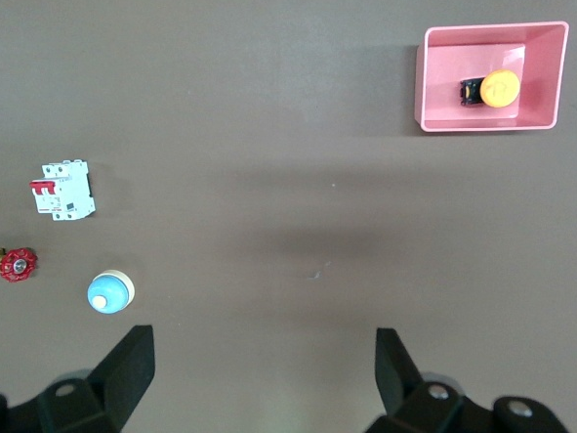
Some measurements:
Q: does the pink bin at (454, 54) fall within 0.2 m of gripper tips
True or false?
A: False.
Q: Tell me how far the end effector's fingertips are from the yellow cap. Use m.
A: 0.370
